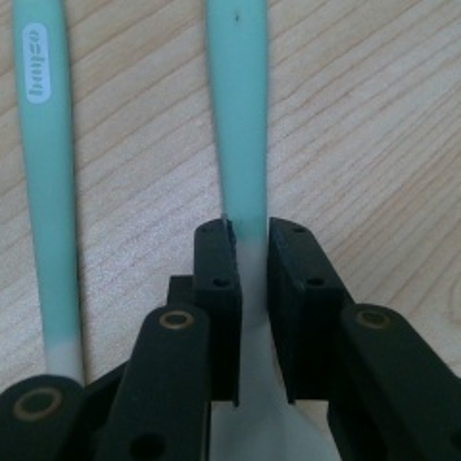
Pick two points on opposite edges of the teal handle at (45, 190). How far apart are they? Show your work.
True span ≈ 1.3 cm
Edge pixels: (27, 192), (73, 189)
Span in pixels = √((73 − 27)² + (192 − 189)²) = 46 px
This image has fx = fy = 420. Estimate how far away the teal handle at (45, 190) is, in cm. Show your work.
Depth = focal length × true span / span in pixels = 420 × 1.3 / 46 = 11.9 cm
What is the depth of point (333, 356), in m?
0.07
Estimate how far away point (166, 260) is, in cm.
11.5
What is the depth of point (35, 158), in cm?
11.4
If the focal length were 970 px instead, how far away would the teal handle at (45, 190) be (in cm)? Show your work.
Depth = focal length × true span / span in pixels = 970 × 1.3 / 46 = 27.4 cm
